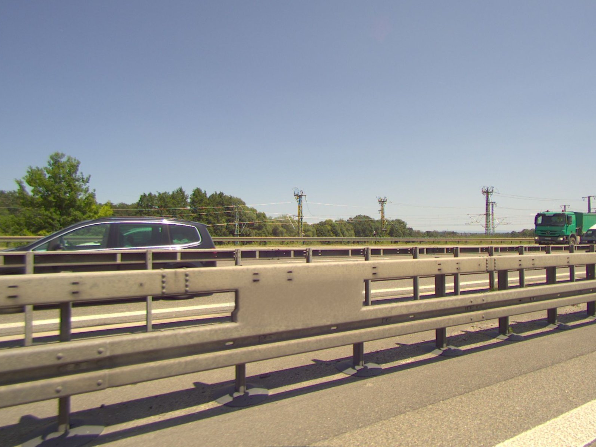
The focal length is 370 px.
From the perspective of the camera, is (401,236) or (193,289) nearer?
(193,289)

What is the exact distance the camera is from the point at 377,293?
28.5ft

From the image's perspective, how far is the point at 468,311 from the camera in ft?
13.8

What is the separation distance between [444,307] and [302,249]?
9.53ft

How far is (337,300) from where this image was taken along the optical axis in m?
7.77

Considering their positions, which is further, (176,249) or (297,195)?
(297,195)

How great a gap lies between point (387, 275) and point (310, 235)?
2734 centimetres

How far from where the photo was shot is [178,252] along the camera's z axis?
5.62 meters

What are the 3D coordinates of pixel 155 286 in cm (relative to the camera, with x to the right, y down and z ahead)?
(-106, 45, 275)

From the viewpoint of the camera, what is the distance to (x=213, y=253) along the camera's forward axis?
19.4ft

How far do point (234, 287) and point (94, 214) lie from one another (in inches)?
1150

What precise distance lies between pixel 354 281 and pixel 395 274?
47 cm

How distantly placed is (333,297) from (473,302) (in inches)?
155

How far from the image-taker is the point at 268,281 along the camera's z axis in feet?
10.5

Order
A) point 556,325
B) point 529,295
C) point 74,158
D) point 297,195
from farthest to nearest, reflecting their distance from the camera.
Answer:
1. point 297,195
2. point 74,158
3. point 556,325
4. point 529,295

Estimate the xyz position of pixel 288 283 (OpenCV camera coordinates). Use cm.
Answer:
(-9, 52, 332)

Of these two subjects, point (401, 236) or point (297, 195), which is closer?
point (401, 236)

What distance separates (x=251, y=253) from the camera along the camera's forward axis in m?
6.20

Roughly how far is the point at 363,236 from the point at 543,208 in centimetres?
1589

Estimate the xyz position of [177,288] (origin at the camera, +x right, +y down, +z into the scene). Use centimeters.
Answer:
(-93, 49, 285)

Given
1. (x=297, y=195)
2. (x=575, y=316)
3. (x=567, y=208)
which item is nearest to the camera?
(x=575, y=316)

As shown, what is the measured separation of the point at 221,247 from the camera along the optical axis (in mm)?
5872

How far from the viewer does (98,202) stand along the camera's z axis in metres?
28.5
